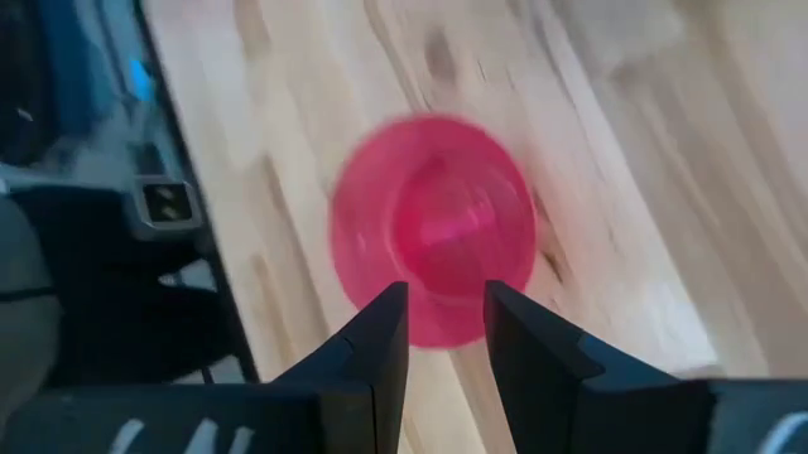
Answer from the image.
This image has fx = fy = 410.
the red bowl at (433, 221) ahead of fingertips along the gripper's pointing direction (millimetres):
135
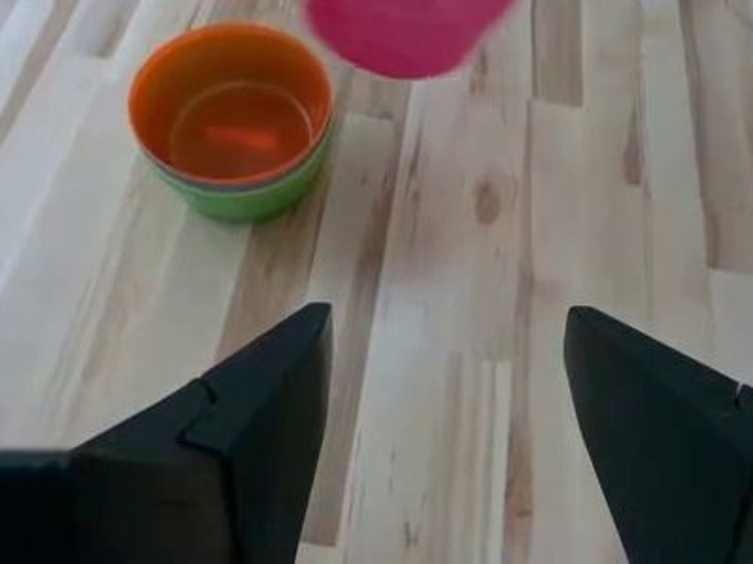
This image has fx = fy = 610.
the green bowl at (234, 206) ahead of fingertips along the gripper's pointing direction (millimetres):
257
